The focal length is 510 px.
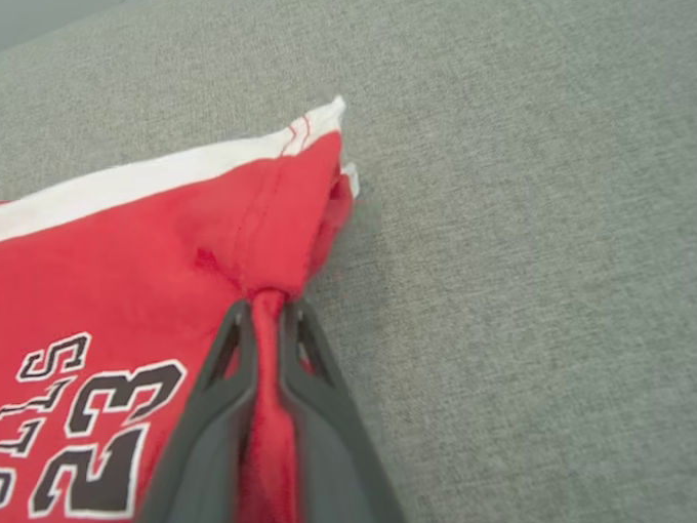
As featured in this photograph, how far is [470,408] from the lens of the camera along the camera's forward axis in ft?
0.459

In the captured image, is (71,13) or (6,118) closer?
(6,118)

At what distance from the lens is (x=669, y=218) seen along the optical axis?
16.3cm

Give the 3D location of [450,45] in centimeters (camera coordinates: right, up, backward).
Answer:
(4.0, 8.6, -21.4)

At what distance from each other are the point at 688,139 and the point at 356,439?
0.160 metres

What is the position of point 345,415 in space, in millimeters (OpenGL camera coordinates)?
(0, -23, -75)

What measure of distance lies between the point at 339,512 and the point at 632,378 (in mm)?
106

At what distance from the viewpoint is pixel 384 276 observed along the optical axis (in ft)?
0.527

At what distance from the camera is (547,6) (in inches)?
8.66

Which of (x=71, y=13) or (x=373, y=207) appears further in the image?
(x=71, y=13)

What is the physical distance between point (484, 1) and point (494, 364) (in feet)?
0.529

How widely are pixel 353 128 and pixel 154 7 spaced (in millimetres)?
181

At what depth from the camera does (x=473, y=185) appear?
6.91 inches

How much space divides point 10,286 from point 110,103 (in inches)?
4.82

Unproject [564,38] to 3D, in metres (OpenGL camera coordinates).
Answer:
(0.080, 0.084, -0.208)

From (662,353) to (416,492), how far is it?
0.236ft

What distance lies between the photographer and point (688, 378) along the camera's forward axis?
5.51 inches

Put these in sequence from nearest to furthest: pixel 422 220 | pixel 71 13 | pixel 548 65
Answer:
pixel 422 220 → pixel 548 65 → pixel 71 13

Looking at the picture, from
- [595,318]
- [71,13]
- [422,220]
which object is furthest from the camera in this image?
[71,13]

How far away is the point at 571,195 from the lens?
17.0cm

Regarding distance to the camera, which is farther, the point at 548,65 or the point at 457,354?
the point at 548,65

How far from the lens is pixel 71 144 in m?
0.215

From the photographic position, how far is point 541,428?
0.447 ft
